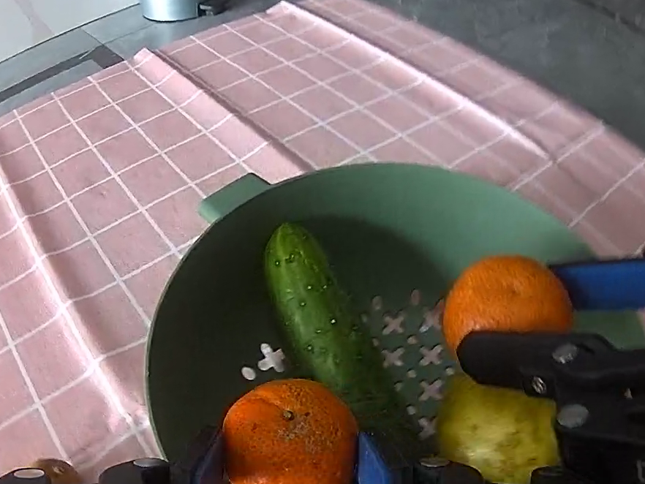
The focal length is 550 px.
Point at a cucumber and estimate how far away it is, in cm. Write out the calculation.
Pixel: (327, 338)
Endpoints: (300, 363), (365, 327)
Apparent size = √((365 - 300)² + (363 - 327)²) = 74 px
Physical size ≈ 3.1 cm
Distance from the camera = focal length × physical size / apparent size = 550 × 3.1 / 74 = 23.0 cm
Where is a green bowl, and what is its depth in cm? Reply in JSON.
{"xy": [396, 232], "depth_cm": 26.9}
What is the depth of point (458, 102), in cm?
41.8
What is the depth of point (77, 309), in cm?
29.3
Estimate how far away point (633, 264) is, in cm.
15.4
